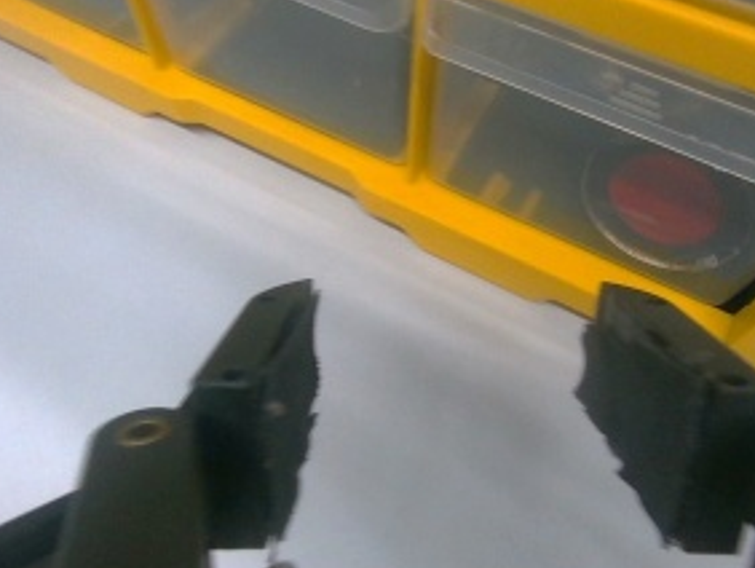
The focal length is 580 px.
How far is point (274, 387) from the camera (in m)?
0.075
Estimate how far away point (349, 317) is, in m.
0.221
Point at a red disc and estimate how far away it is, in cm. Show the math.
Location: (665, 196)
Opposite edges: (611, 199), (721, 199)
Span in pixels = 721 − 611 = 110 px
Real span ≈ 3.0 cm
Depth = focal length × real span ÷ span in pixels = 580 × 3.0 ÷ 110 = 15.8 cm
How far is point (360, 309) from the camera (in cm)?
22.3
